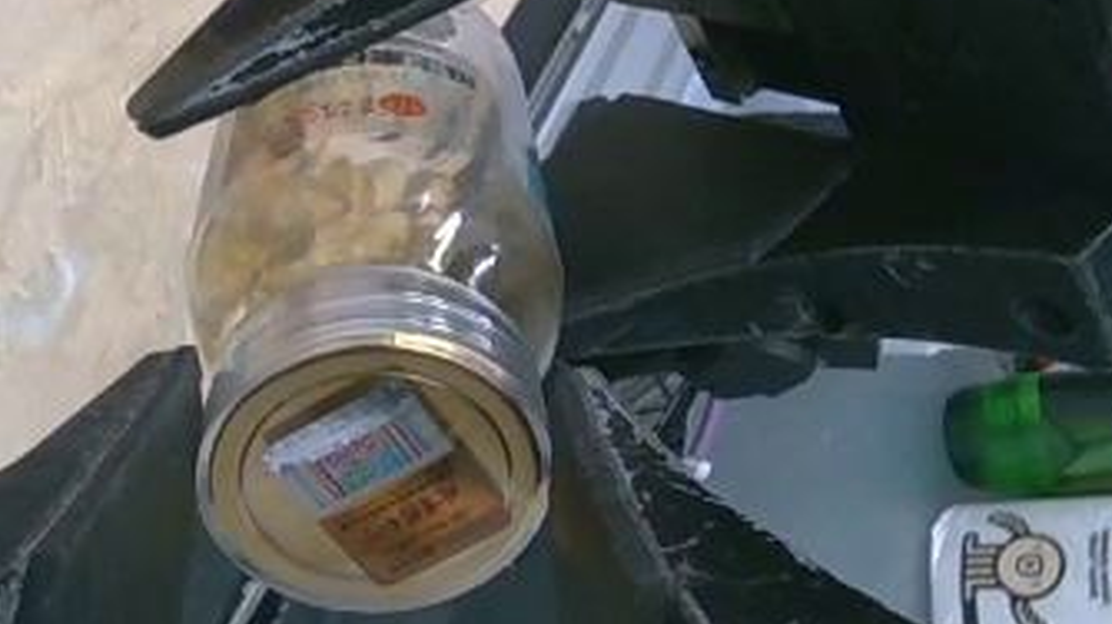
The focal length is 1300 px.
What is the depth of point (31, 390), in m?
0.35
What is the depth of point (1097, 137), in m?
0.16
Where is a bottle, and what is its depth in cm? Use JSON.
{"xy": [373, 283], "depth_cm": 14.3}
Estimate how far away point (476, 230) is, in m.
0.16
